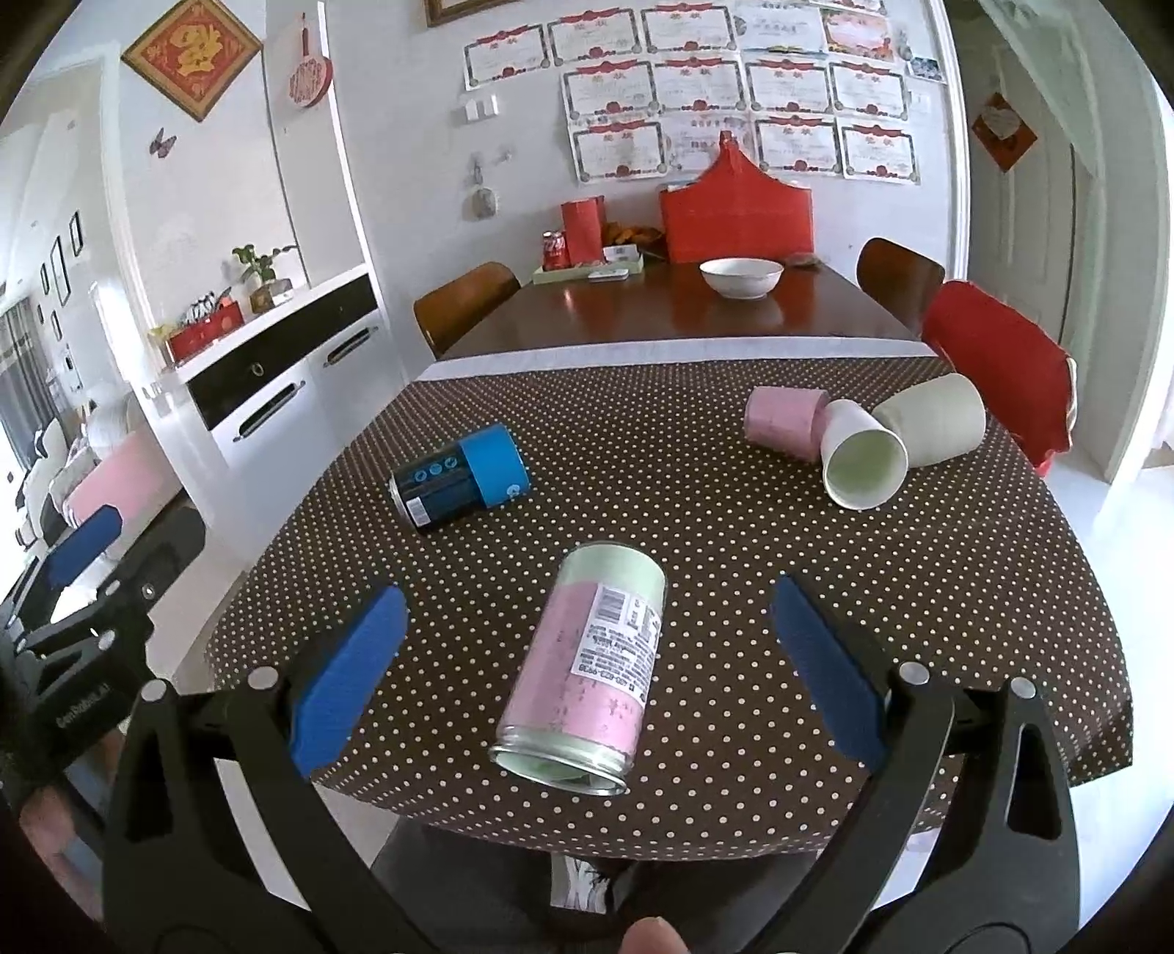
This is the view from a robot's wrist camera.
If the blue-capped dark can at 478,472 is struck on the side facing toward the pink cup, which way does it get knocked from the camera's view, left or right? left
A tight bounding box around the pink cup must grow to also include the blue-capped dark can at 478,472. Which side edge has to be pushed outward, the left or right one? left
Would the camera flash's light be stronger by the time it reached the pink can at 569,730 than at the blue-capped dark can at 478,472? yes
